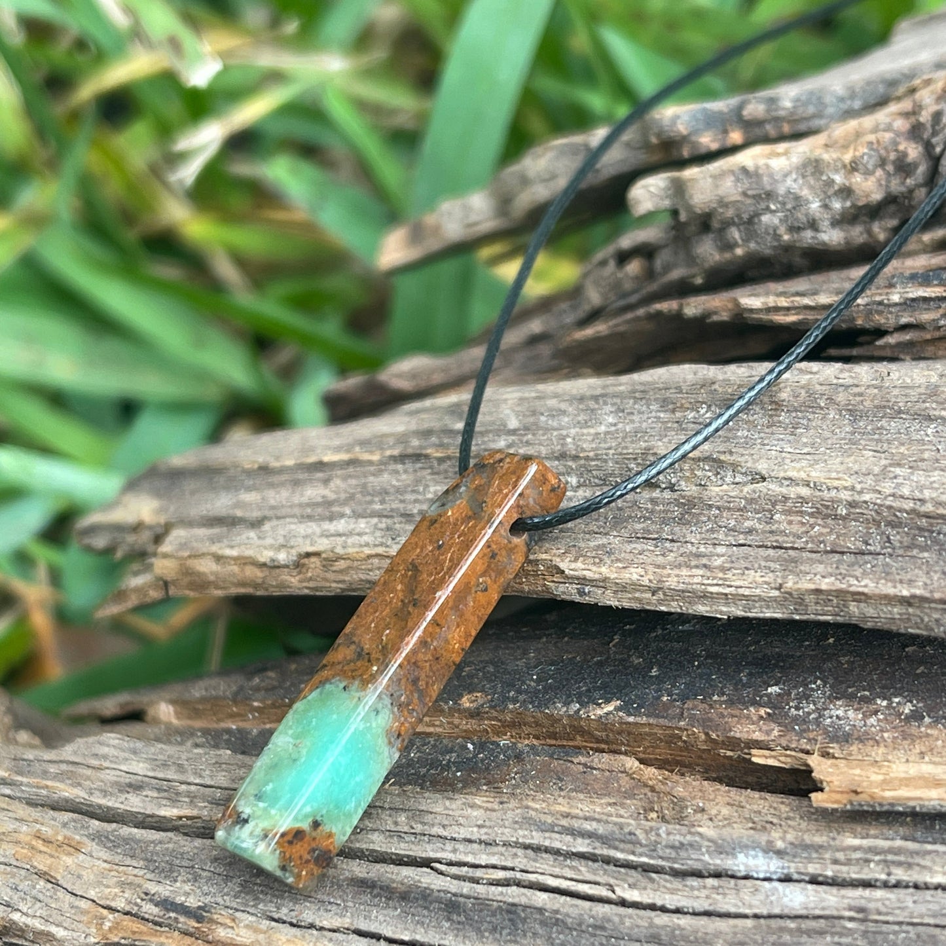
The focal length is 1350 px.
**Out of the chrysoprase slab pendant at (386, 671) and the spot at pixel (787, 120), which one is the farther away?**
The spot at pixel (787, 120).

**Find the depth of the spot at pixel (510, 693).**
121 mm.

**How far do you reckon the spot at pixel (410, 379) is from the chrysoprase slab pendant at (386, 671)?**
46 mm.

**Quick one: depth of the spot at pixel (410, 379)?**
152 mm.

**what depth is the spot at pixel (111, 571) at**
173 mm.

